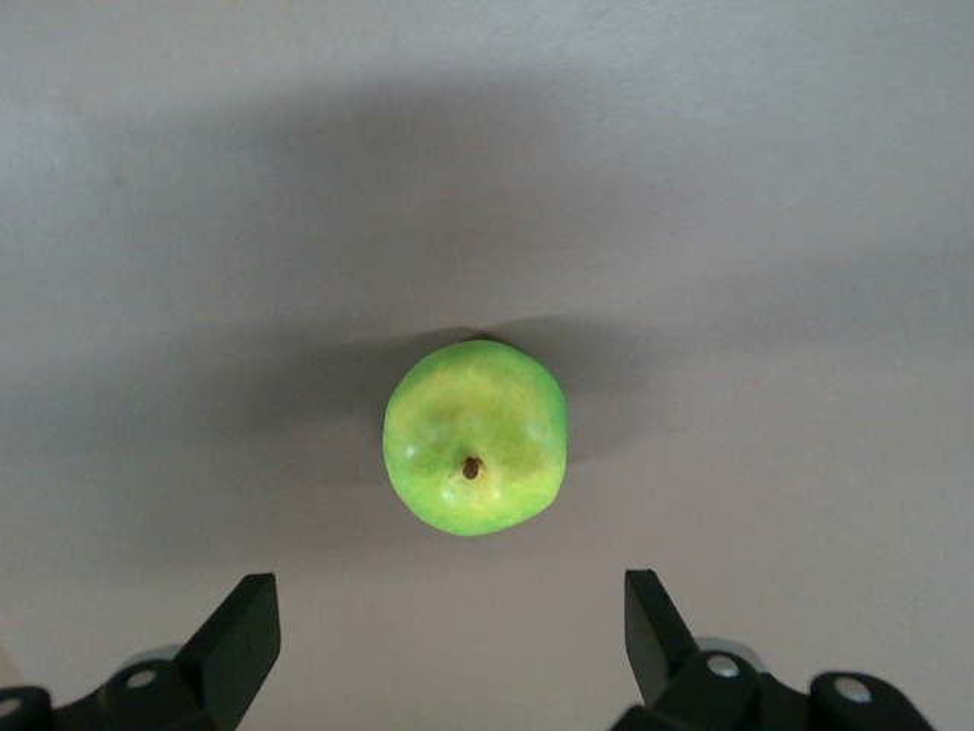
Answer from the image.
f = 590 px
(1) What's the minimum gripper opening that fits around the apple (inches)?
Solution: Roughly 2.9 inches.
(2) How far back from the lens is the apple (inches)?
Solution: Roughly 8.9 inches.
